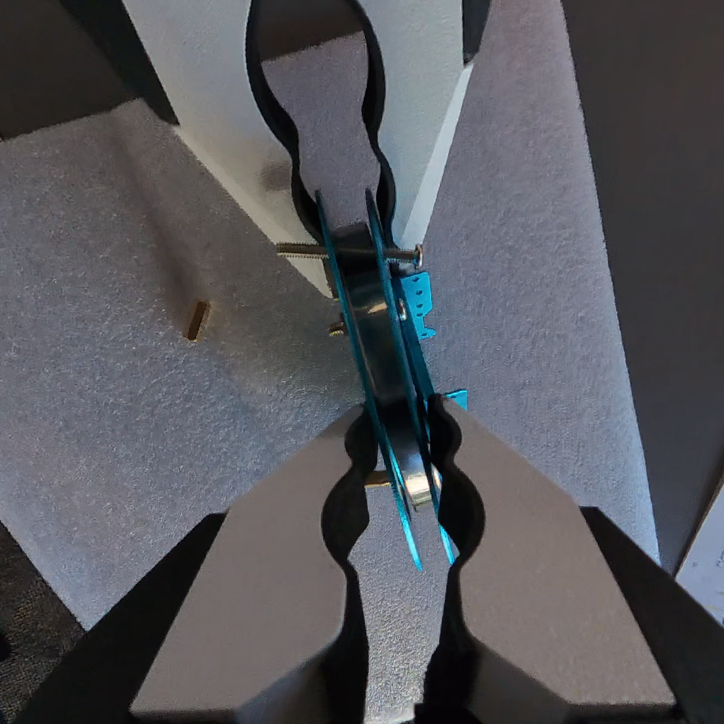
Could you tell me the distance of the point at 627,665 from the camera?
0.196ft

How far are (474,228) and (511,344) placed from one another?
0.171ft

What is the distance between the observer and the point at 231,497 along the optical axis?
0.23 metres

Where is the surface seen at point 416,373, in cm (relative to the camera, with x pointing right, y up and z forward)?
(1.6, -0.5, 15.3)

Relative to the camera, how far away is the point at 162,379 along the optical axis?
0.22 meters

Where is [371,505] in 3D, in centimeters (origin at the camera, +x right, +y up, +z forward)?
(0.5, -6.9, 24.1)

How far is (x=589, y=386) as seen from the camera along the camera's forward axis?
24.7cm

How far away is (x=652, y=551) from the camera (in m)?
0.27

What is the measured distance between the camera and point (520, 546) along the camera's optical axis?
8.1cm

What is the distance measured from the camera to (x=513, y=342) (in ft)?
0.79

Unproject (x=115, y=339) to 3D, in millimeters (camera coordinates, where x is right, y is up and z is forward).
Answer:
(-94, 5, 219)

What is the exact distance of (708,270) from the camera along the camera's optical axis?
0.25 metres

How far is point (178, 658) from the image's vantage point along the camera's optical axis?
2.61 inches

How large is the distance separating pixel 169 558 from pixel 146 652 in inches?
0.70
